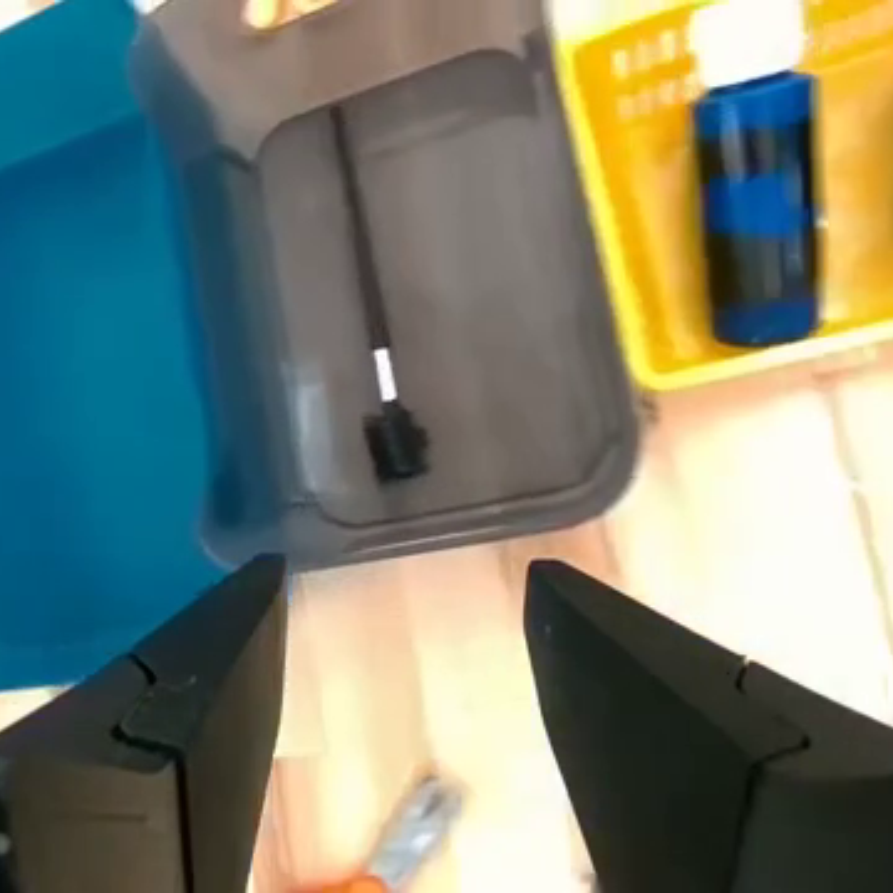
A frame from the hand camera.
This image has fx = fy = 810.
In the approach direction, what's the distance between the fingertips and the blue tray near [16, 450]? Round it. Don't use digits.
Twenty-seven centimetres
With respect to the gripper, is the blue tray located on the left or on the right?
Left
